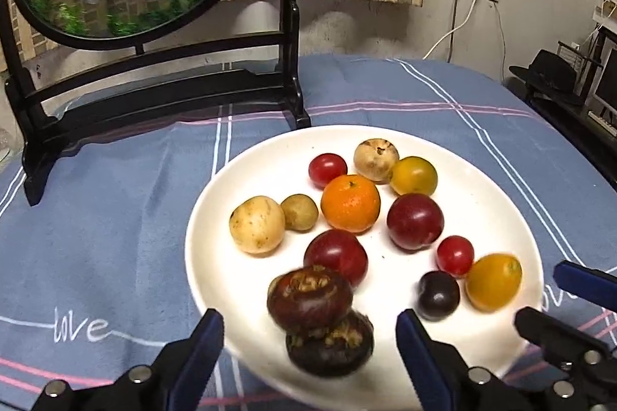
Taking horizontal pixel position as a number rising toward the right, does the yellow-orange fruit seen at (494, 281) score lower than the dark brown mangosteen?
no

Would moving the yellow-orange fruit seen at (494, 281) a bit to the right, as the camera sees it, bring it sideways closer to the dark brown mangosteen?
no

